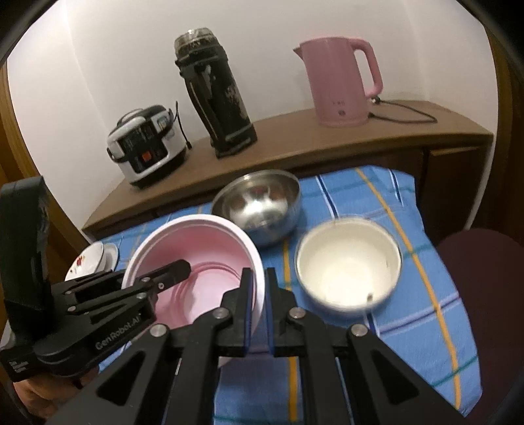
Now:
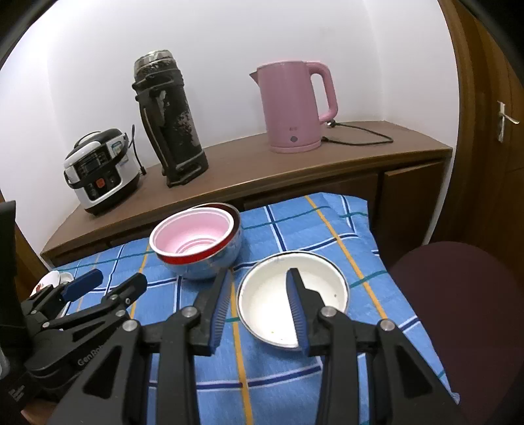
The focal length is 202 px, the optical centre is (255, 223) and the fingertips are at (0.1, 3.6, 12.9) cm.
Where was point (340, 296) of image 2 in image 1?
[392, 265]
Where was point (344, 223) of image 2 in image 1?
[393, 196]
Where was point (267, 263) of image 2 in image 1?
[323, 230]
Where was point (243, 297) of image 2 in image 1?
[301, 262]
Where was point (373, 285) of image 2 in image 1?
[421, 259]
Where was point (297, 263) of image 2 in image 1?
[353, 230]
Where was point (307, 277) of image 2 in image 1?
[362, 244]
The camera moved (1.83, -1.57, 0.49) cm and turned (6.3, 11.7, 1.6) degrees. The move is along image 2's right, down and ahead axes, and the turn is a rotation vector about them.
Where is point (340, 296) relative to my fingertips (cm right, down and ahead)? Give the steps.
Same point in image 1: (392, 265)
Lens distortion: too large to triangulate
Estimated depth ~ 17.7 cm
Right of the camera ~ 8.3 cm
Down from the camera ~ 7.1 cm
Offset = (right, down, depth) - fingertips = (8.3, 7.1, 17.7) - (0.1, 3.6, 12.9) = (8.2, 3.5, 4.8) cm
Would closing now pinch that exact spot? no
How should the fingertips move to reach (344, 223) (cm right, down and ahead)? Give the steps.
Same point in image 1: (393, 196)
Lens distortion: too large to triangulate
Estimated depth ~ 30.0 cm
Right of the camera ~ 14.1 cm
Down from the camera ~ -0.1 cm
Offset = (right, down, depth) - fingertips = (14.1, -0.1, 30.0) - (0.1, 3.6, 12.9) = (14.0, -3.7, 17.1) cm
Would closing now pinch that exact spot? no
